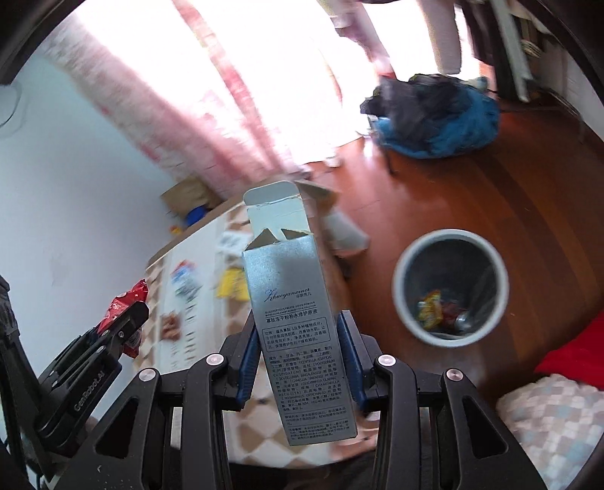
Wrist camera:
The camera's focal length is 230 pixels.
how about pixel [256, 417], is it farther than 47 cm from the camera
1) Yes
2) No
2

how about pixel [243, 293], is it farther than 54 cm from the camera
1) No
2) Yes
1

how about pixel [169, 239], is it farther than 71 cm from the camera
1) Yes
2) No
1

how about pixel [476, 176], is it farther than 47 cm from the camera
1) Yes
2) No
1

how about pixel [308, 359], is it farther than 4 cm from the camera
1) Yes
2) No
1

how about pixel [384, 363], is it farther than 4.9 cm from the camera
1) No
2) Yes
2

